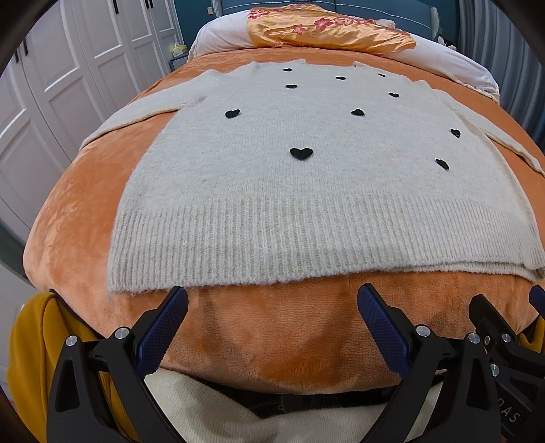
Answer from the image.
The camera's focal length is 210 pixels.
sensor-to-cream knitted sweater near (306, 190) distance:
15.0 centimetres
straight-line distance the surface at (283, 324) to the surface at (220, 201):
9.5 centimetres
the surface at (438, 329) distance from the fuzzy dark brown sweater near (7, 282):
Can't see any fuzzy dark brown sweater
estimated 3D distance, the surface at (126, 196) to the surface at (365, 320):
21.1 centimetres
